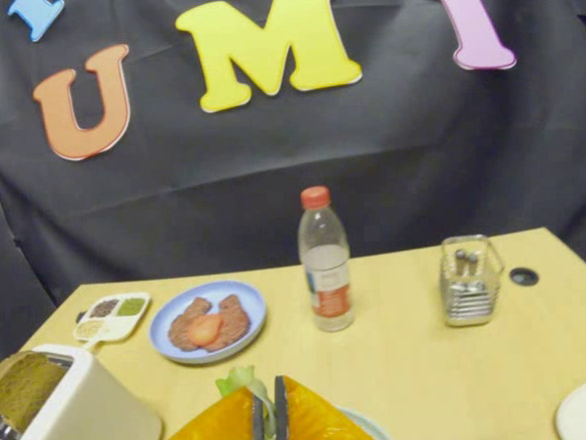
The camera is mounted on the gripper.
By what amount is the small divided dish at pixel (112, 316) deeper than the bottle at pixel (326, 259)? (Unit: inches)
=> About 6.0 inches
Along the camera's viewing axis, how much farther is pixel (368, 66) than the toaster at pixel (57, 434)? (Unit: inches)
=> About 18.4 inches
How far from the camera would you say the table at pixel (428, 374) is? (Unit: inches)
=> About 13.2 inches
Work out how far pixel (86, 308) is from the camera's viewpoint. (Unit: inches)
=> About 25.4 inches
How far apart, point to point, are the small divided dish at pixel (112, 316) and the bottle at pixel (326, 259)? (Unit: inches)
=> About 18.7 inches
